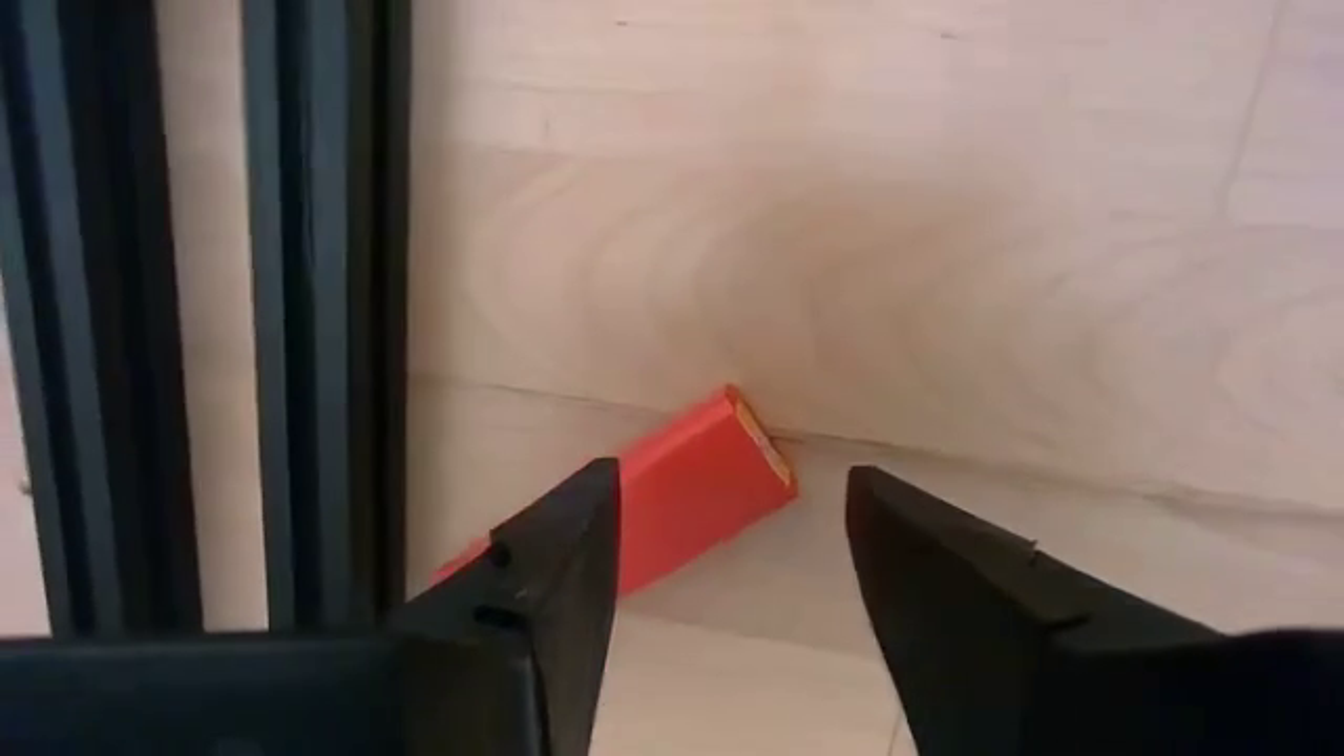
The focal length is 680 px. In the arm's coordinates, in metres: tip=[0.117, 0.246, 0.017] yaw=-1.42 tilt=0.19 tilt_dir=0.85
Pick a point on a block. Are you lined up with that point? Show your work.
Block: at (641, 500)
Where the gripper would land: (744, 469)
Offset right in the picture ≈ -0.019 m
Offset up in the picture ≈ -0.007 m
Picture right, in the arm's axes = (cos(yaw), sin(yaw)) = (cos(-1.42), sin(-1.42)) = (0.150, -0.989)
Picture up, in the arm's axes = (-sin(yaw), cos(yaw)) = (0.989, 0.150)
Move = offset right * picture right + offset up * picture up = -0.019 * (0.150, -0.989) + (-0.007) * (0.989, 0.150) = (-0.010, 0.018) m
New position = tip + move = (0.117, 0.246) + (-0.010, 0.018) = (0.107, 0.264) m
Length of the move = sqrt((-0.010)^2 + 0.018^2) = 0.021 m
Lined up (within 0.02 m)? 0.021 >= 0.02, so no
